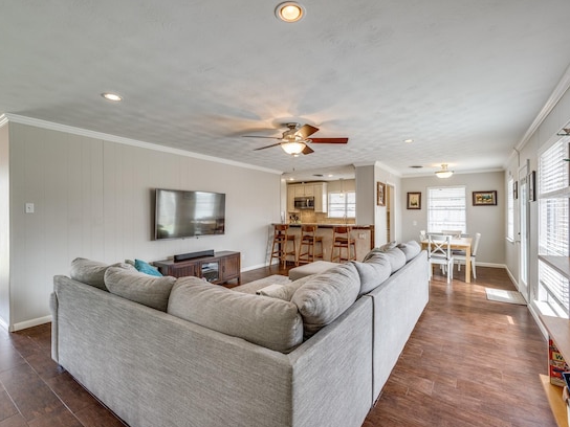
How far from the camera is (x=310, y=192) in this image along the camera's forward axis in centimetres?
940

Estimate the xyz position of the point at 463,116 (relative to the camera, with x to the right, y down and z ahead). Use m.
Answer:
(2.00, -1.09, 3.14)

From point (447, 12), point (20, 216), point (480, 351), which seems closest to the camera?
point (447, 12)

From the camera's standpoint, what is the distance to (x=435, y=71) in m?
2.16

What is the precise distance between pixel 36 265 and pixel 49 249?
212mm

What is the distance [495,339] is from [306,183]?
7194 millimetres

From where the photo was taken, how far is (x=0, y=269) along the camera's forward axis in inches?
136

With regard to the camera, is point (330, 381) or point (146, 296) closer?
point (330, 381)

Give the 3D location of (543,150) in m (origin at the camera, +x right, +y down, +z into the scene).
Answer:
(2.86, -0.70, 3.09)

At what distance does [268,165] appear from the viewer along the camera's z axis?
6410mm

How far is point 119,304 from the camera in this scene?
175cm

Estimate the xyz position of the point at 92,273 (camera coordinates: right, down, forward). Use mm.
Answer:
(-1437, 450, 2138)

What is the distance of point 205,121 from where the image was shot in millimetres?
3346

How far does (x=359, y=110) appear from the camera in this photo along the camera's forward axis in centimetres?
297

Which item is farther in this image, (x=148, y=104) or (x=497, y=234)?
(x=497, y=234)

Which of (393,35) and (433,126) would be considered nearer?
(393,35)

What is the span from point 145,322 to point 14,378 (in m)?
1.73

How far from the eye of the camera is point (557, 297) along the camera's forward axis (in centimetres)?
264

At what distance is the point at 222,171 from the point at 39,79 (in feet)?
11.2

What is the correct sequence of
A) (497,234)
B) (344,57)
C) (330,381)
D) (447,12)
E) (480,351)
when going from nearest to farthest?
1. (330,381)
2. (447,12)
3. (344,57)
4. (480,351)
5. (497,234)

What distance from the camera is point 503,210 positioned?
673 cm

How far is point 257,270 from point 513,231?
505cm

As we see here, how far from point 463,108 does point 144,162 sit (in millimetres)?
4280
